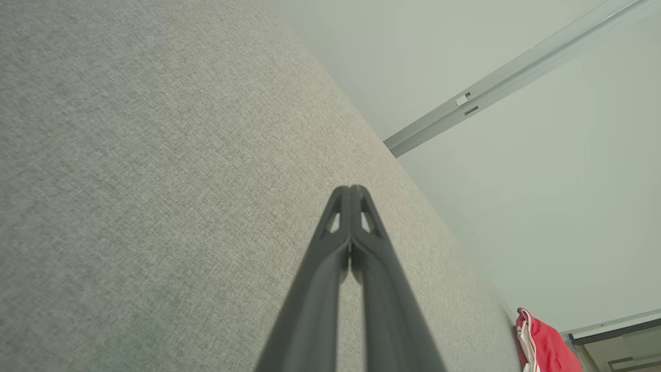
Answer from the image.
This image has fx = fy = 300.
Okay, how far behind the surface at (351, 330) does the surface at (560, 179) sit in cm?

The additional distance from the camera to the surface at (560, 179), beyond the surface at (351, 330), is 47.1 centimetres.

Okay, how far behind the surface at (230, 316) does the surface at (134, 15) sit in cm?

The additional distance from the camera to the surface at (134, 15), beyond the surface at (230, 316), is 3.5 centimetres.

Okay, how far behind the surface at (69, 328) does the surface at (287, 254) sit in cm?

The additional distance from the camera to the surface at (287, 254), beyond the surface at (69, 328), is 8.5 centimetres.

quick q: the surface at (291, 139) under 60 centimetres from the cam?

Yes.

